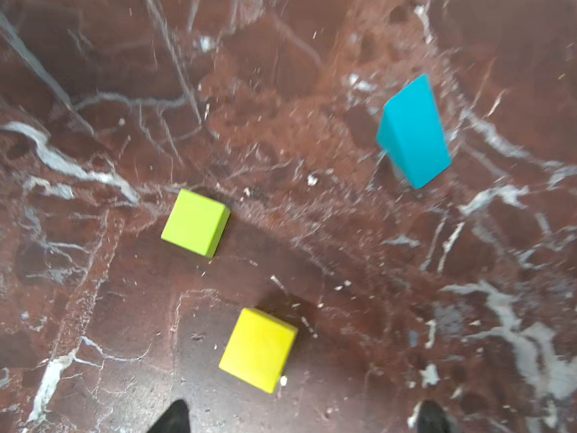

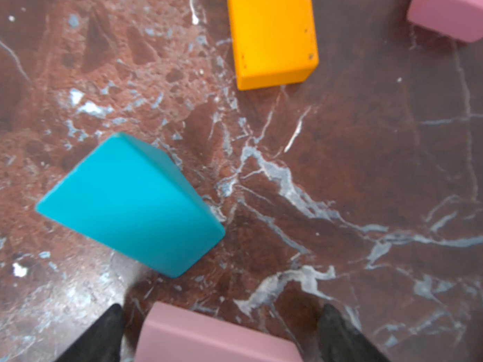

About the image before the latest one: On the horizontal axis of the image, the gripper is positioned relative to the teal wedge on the left.
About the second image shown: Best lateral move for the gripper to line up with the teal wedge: left.
